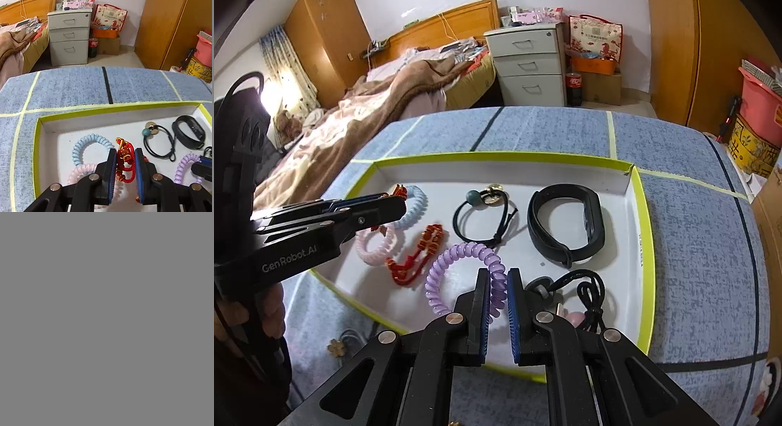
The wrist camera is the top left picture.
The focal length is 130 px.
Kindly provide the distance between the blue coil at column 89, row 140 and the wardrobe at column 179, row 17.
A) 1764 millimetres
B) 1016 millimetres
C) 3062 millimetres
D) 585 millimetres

B

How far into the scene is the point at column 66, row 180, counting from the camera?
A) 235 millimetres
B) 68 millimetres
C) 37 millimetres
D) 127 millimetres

D

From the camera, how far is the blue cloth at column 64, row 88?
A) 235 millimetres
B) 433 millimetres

A

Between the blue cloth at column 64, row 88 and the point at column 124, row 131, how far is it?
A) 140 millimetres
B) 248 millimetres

A

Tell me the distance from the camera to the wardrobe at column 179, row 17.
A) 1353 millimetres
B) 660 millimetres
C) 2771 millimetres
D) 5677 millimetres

B

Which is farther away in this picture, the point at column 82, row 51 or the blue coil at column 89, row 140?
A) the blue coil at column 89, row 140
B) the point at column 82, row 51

B

